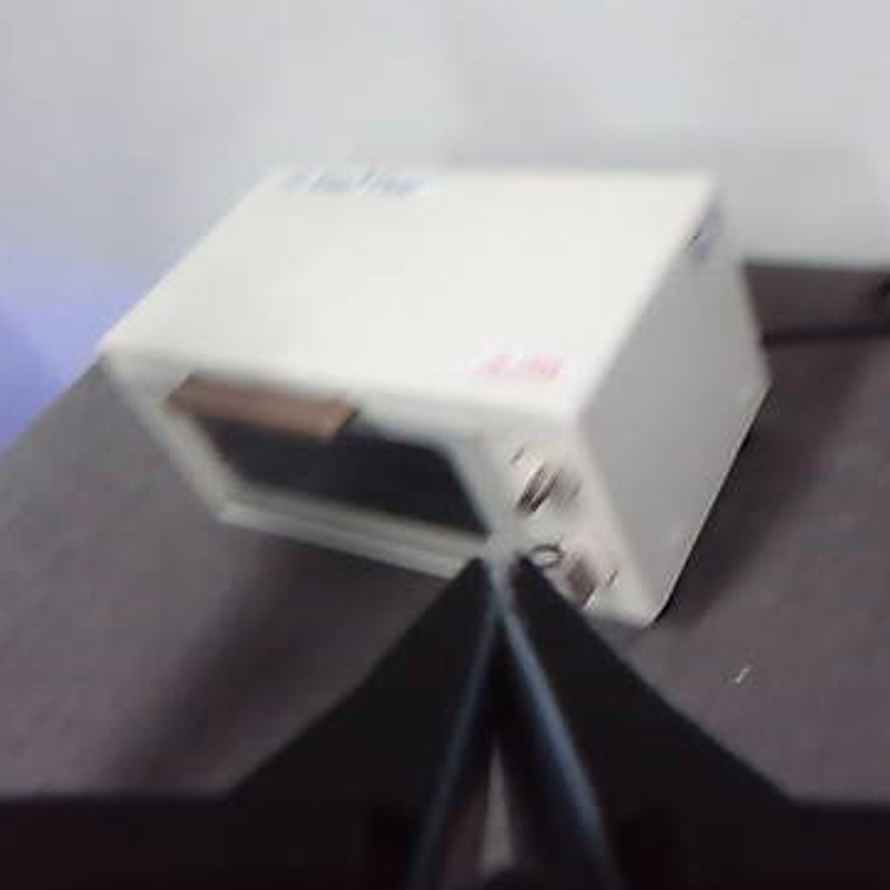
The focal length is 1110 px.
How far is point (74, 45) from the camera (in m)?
1.120
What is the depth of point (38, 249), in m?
1.492
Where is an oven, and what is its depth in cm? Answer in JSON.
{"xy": [463, 374], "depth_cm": 57.9}
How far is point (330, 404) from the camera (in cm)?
62.8
